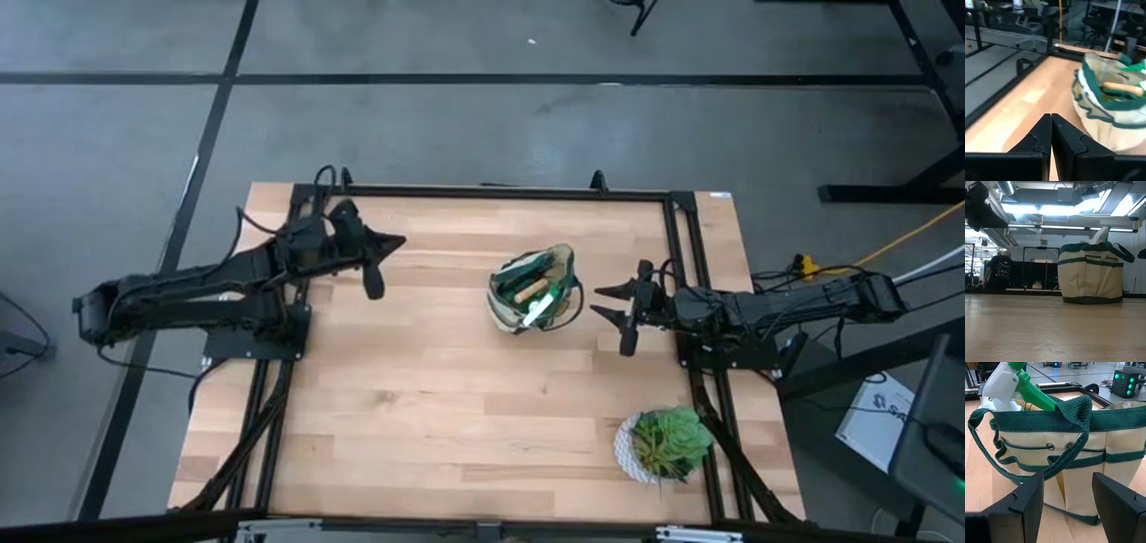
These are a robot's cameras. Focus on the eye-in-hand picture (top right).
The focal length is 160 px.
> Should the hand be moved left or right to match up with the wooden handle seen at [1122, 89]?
Measured against the claw, the wooden handle seen at [1122, 89] lies right.
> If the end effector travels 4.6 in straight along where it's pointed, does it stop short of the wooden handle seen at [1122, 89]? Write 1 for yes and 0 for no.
1
